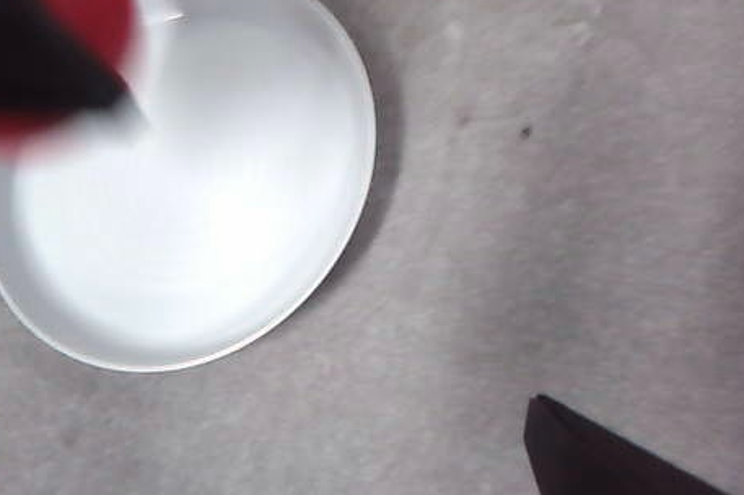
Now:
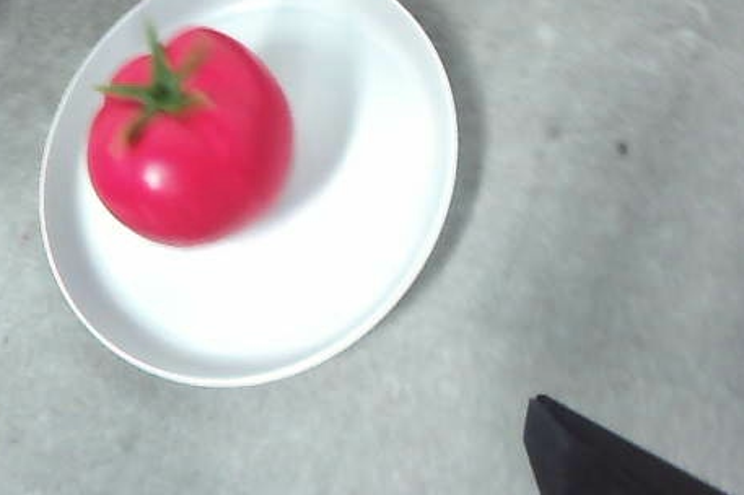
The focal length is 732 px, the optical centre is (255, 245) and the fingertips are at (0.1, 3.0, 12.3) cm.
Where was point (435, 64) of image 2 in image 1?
[355, 60]
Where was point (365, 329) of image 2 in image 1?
[293, 309]
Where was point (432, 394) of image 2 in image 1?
[361, 369]
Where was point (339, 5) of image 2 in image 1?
[265, 10]
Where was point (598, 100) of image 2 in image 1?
[502, 89]
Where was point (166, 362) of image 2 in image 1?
[105, 353]
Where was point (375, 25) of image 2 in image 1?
[299, 27]
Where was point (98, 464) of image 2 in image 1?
[40, 462]
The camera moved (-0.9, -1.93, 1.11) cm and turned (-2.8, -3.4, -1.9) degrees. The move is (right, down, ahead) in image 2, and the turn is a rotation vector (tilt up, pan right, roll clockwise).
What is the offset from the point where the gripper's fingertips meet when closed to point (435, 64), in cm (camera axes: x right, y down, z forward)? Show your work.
Same point in image 1: (355, 60)
Lens distortion: small
Corrected for the turn = (355, 60) rotated by (2.8, 3.4, 1.9) degrees = (408, 24)
Parallax in y = 24 - 64 = -40 px
Pixels from centre = 24 - 245 = -221 px
Depth = (focal length * move down - pixels from centre * move ahead) / parallax = (732 * (-1.93) - (-221) * 1.11) / (-40) = (-1412.76 - (-245.31)) / (-40) = -1167.45 / (-40) = 29.2 cm
Right of the camera = (x - centre x) * depth / focal length = (435 - 255) * 29.2 / 732 = 7.2 cm
Down from the camera = (y - centre y) * depth / focal length = (64 - 245) * 29.2 / 732 = -7.2 cm
From the fingertips = (right, down, depth) - fingertips = (7.2, -7.2, 29.2) - (0.1, 3.0, 12.3) = (7.1, -10.2, 16.9) cm
Between the fingers? no
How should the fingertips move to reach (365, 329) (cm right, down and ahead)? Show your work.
Same point in image 1: (293, 309)
Lens distortion: small
Corrected for the turn = (293, 309) rotated by (2.8, 3.4, 1.9) degrees = (335, 275)
Parallax in y = 275 - 329 = -54 px
Pixels from centre = 275 - 245 = 30 px
Depth = (focal length * move down - pixels from centre * move ahead) / parallax = (732 * (-1.93) - 30 * 1.11) / (-54) = (-1412.76 - 33.3) / (-54) = -1446.06 / (-54) = 26.8 cm
Right of the camera = (x - centre x) * depth / focal length = (365 - 255) * 26.8 / 732 = 4.0 cm
Down from the camera = (y - centre y) * depth / focal length = (329 - 245) * 26.8 / 732 = 3.1 cm
From the fingertips = (right, down, depth) - fingertips = (4.0, 3.1, 26.8) - (0.1, 3.0, 12.3) = (3.9, 0.1, 14.5) cm
Between the fingers? no
